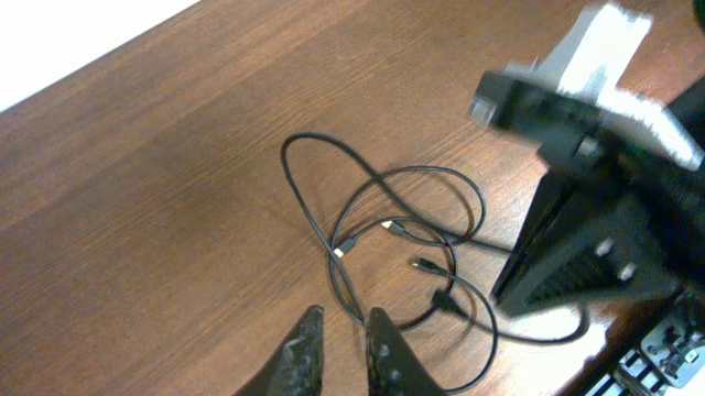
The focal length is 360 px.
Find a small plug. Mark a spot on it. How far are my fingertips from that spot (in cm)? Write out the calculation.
Where the fingertips would meet: pixel (349, 325), depth ~ 9.5 cm
Small plug: pixel (444, 301), depth ~ 46.0 cm
Ahead = object depth - fingertip depth = 46.0 - 9.5 = 36.5 cm
Right of the fingertips ~ 11.9 cm
Down from the fingertips ~ 9.9 cm
Straight-line distance = sqrt(ahead**2 + right**2 + down**2) = sqrt(36.5**2 + 11.9**2 + 9.9**2) = 39.6 cm
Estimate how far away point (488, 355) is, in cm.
45.0
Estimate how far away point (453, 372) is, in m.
0.444
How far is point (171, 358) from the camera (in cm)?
42.8
